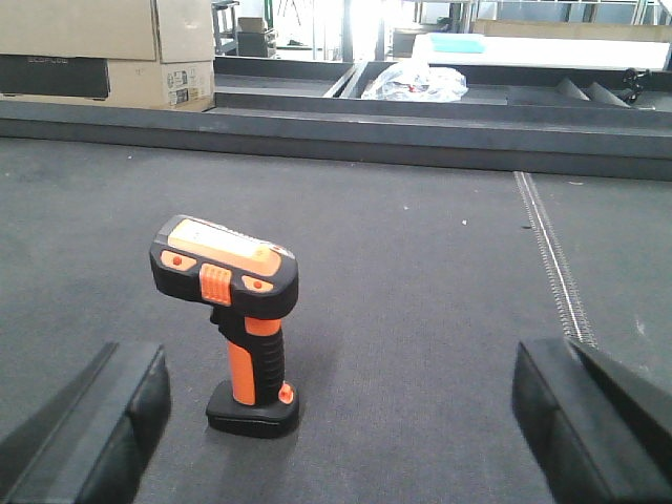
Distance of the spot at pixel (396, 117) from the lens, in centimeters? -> 118.8
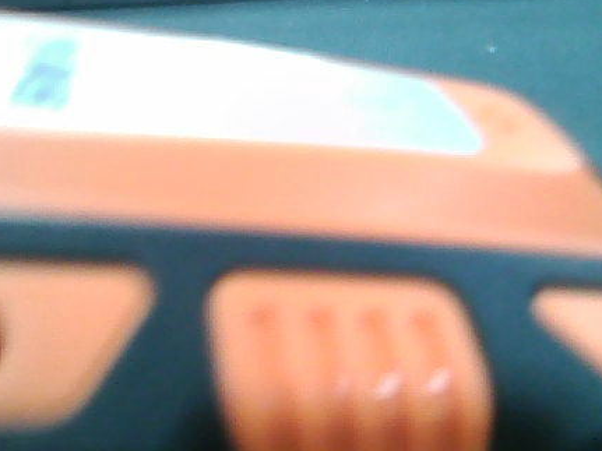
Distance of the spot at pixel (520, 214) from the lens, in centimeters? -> 7.3
